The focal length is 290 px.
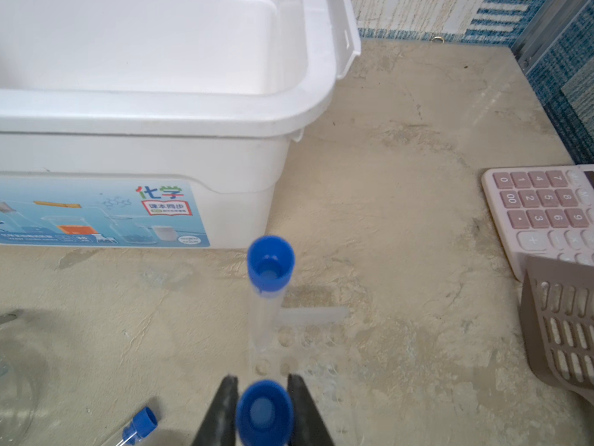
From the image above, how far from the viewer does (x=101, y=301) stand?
0.23m

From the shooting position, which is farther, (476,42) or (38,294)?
(476,42)

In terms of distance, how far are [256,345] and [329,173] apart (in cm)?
18.2

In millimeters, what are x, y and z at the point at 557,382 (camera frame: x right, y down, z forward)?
(192, 112, 240)

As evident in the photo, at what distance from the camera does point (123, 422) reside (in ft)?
0.64

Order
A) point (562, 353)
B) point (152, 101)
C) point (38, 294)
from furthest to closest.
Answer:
point (562, 353) → point (38, 294) → point (152, 101)

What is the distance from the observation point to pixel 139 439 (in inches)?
7.33

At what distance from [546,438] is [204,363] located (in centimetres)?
26.2

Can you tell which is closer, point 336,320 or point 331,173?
point 336,320

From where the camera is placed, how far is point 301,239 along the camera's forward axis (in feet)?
0.93

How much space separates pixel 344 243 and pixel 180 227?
154 millimetres

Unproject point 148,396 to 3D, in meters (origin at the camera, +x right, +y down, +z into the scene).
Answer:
(-0.112, 0.122, 0.204)

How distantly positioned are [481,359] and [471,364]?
0.01m

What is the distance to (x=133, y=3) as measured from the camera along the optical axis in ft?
0.85

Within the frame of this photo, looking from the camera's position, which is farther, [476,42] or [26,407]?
[476,42]

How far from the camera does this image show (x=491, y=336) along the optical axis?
0.874 ft

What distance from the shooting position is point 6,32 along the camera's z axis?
0.847ft

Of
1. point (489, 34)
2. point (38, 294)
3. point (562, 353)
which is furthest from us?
point (489, 34)

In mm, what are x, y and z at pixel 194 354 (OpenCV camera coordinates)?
(-83, 98, 222)

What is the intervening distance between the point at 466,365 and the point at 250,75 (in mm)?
329

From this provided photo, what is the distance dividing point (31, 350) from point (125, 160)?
187mm

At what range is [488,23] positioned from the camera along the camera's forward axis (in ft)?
1.59

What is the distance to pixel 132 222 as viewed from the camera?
197 mm
